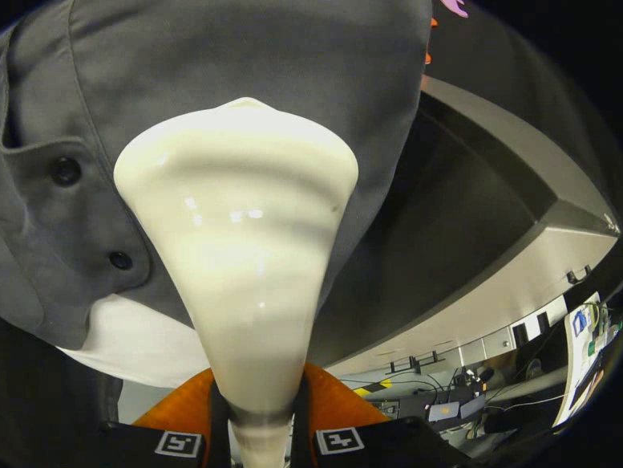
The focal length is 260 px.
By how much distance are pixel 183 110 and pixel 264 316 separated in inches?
3.94

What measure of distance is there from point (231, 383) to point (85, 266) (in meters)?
0.125

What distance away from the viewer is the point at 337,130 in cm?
10.7

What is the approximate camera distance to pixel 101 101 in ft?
0.222

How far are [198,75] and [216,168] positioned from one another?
45 millimetres

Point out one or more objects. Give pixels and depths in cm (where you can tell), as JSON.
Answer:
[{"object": "glossy cream-white plastic garment steamer", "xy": [242, 242], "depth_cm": 9.8}, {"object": "pale angled ceiling panel", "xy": [511, 163]}, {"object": "grey button-front shirt", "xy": [190, 50]}]

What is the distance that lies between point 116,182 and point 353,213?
0.125 m

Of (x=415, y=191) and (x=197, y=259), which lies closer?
(x=197, y=259)

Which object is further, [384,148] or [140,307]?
[140,307]

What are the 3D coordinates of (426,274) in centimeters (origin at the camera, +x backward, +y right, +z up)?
(-14.5, 6.9, -2.5)

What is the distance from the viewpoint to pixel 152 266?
0.454 feet

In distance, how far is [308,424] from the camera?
0.072 metres

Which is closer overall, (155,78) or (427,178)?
(155,78)

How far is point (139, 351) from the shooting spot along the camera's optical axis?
205mm

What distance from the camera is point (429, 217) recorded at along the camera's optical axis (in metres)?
0.137

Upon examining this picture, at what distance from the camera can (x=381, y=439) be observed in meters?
0.054

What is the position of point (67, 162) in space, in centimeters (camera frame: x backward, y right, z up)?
(-7.8, -10.8, 4.4)

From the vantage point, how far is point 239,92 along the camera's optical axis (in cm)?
8.6
